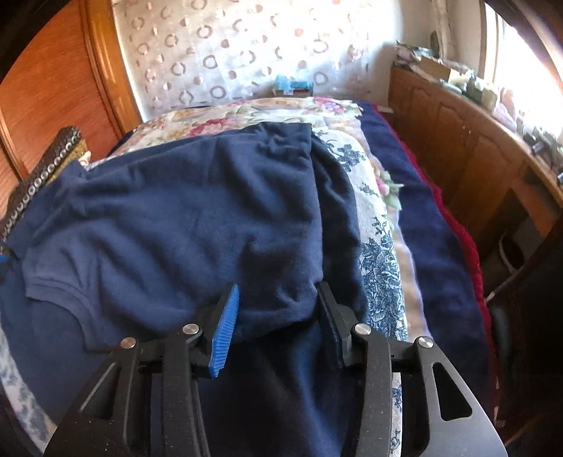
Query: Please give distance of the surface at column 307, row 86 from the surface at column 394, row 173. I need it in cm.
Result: 132.0 cm.
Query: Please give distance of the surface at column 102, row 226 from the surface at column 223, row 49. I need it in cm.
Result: 192.7 cm.
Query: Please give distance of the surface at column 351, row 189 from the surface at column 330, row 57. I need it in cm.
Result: 186.6 cm.
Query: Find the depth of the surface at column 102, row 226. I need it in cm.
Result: 17.6 cm.
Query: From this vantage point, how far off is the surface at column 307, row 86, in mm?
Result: 1465 mm.
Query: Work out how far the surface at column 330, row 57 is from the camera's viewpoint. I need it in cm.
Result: 131.9 cm.
